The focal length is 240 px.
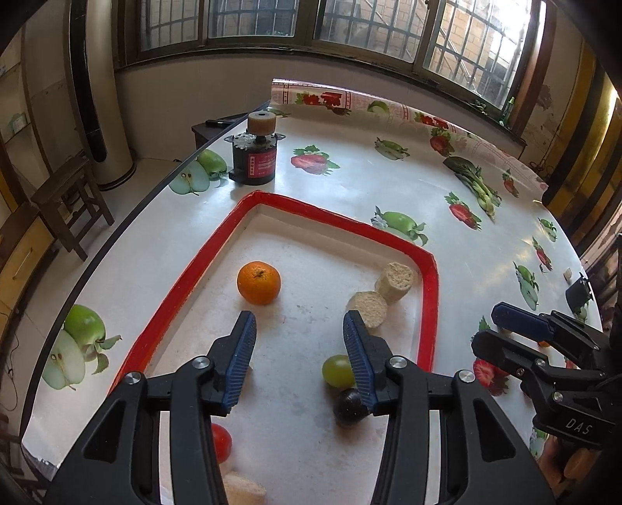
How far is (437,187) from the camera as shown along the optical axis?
0.368 meters

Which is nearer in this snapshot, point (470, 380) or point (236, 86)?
point (470, 380)

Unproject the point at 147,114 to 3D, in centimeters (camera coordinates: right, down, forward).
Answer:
(-110.7, -103.0, 127.0)

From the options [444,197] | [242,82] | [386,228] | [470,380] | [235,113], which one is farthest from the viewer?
[235,113]

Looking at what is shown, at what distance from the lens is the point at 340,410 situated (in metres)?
0.134

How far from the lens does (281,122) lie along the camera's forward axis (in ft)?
1.440

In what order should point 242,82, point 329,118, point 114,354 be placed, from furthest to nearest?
point 242,82, point 329,118, point 114,354

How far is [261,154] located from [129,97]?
1.817m

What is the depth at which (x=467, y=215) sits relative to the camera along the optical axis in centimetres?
32.9

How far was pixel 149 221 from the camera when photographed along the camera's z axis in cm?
21.8

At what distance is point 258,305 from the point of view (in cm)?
19.5

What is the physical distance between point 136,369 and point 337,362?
0.146 meters

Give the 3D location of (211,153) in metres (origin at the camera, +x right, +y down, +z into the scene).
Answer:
(-0.121, -0.141, 0.295)

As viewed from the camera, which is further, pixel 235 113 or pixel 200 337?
pixel 235 113

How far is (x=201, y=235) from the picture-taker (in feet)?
0.773

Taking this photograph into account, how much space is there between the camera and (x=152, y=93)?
113.8 centimetres

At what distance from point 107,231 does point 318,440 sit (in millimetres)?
1586

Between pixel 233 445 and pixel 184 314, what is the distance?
112 millimetres

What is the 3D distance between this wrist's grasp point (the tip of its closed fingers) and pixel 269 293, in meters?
0.058

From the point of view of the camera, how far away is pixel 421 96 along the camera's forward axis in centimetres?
90.9

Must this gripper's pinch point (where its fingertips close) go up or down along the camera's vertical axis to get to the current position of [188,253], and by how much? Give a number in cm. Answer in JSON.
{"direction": "up", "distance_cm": 3.6}

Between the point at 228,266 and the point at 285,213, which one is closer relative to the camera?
the point at 228,266

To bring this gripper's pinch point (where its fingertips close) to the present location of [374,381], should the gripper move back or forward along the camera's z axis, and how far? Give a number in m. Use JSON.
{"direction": "back", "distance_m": 0.059}

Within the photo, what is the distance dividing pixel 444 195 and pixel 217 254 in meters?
0.374

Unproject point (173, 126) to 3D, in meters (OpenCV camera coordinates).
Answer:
(-0.885, -0.911, 1.351)

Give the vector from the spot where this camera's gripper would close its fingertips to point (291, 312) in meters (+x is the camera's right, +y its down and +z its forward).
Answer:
(-0.006, 0.013, 0.065)

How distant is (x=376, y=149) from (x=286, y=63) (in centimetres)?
98.5
